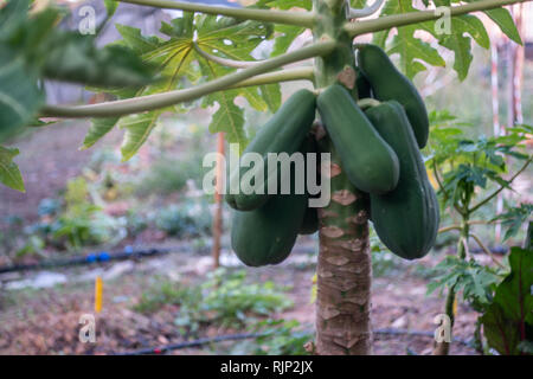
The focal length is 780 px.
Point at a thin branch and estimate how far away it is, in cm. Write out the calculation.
Position in the image: (190, 91)
Edge pixels: (40, 115), (334, 46)
Size in the image = √((334 − 40)² + (115 − 46)²) = 302 px
Physical size ≈ 39.2 cm
Distance from the camera = focal length × physical size ÷ size in the image = 780 × 39.2 ÷ 302 = 101.2 cm
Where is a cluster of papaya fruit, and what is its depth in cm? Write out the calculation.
Position in the image: (361, 158)
Edge pixels: (233, 248), (423, 108)
Size in the image = √((423 − 233)² + (248 − 108)²) = 236 px
Physical size ≈ 35.0 cm
Distance from the camera = focal length × physical size ÷ size in the image = 780 × 35.0 ÷ 236 = 115.7 cm
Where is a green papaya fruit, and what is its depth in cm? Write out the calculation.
Position in the image: (411, 192)
Edge pixels: (392, 101), (413, 258)
Size in the image = √((413 − 392)² + (258 − 101)²) = 158 px
Physical size ≈ 23.5 cm
Distance from the camera = focal length × physical size ÷ size in the image = 780 × 23.5 ÷ 158 = 116.0 cm
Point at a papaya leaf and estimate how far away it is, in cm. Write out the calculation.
Position in the image: (211, 70)
Edge pixels: (229, 25), (242, 147)
Size in the image = √((242 − 229)² + (147 − 25)²) = 123 px
Physical size ≈ 24.1 cm
Distance from the camera = focal length × physical size ÷ size in the image = 780 × 24.1 ÷ 123 = 152.8 cm
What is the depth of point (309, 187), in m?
1.20
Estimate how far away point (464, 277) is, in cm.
140.8
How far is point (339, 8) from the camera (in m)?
1.20
